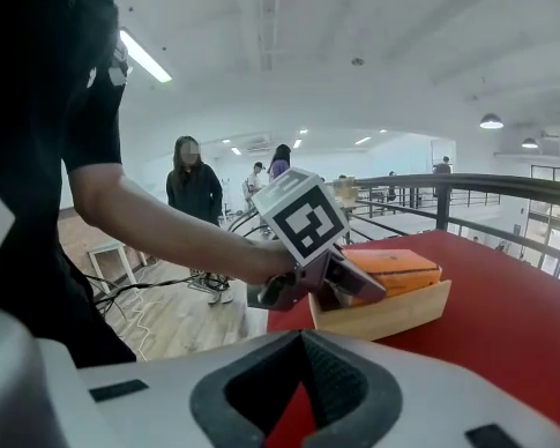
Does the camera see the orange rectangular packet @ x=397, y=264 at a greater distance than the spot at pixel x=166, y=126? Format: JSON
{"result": false}
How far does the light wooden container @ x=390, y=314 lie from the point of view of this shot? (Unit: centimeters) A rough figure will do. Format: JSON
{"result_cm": 20}
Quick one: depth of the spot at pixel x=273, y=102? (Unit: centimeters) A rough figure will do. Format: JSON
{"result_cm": 330}
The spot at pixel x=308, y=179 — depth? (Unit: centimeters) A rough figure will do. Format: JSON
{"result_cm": 15}
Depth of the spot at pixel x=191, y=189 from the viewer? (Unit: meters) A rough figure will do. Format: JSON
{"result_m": 1.51}
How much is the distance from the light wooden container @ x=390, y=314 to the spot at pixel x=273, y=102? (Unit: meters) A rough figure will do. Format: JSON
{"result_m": 4.11}
